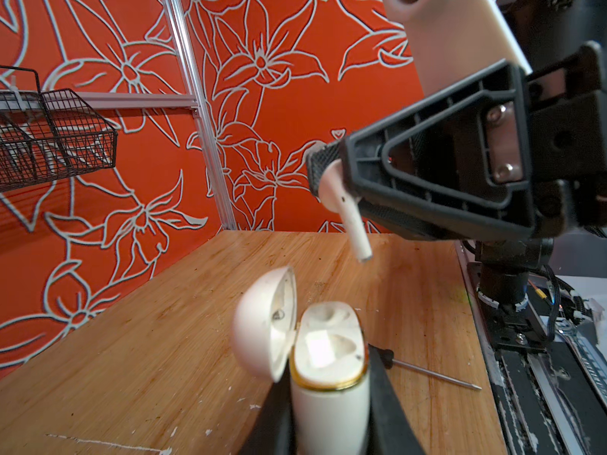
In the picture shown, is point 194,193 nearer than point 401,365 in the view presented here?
No

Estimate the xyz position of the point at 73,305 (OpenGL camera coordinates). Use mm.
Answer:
(-465, -148, -576)

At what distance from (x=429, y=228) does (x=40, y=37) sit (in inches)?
29.22

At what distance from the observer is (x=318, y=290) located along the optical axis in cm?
51.1

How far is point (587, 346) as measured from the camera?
0.980ft

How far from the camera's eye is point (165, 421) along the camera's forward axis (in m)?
0.340

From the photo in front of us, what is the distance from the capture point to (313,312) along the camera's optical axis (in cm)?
8.4

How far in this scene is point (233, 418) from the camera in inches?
12.69

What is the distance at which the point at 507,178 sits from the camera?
89 mm

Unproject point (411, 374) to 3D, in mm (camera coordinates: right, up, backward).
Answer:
(139, -175, -318)

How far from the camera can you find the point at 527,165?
3.45 inches

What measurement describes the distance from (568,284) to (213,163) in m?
0.932

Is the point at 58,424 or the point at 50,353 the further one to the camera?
the point at 50,353

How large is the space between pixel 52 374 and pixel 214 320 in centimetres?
24.1

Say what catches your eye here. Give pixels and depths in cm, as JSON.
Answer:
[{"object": "open charging case", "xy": [328, 410], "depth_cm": 6.2}, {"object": "earbud", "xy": [343, 201], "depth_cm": 7.6}]

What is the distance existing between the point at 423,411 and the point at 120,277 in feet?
2.234

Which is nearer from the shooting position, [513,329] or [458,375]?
[458,375]

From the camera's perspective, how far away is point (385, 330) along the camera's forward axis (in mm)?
388
